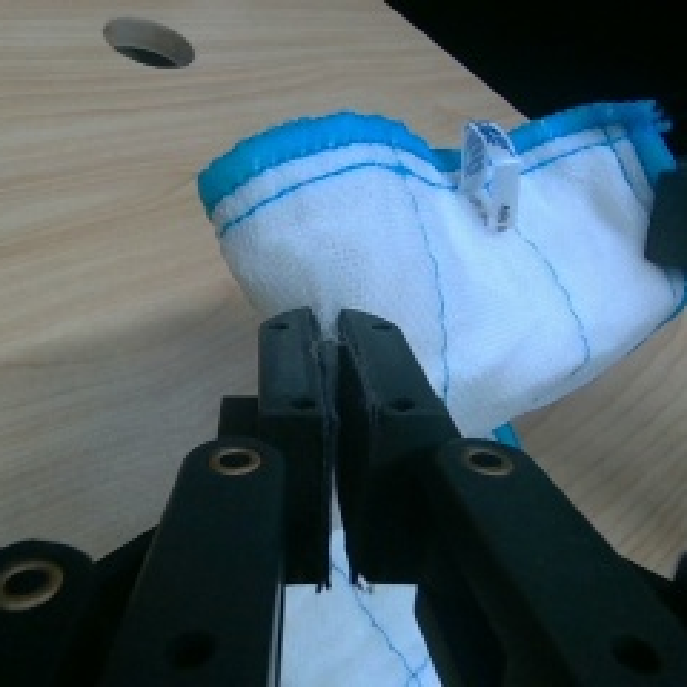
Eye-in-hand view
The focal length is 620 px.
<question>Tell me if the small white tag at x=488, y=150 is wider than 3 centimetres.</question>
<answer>Nope.</answer>
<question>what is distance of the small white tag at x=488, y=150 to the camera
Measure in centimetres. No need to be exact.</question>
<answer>About 13 centimetres.</answer>
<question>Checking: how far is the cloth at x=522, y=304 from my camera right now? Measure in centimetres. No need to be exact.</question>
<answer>Depth: 13 centimetres.</answer>
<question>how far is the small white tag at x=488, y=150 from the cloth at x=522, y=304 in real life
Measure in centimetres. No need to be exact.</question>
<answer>~3 centimetres</answer>
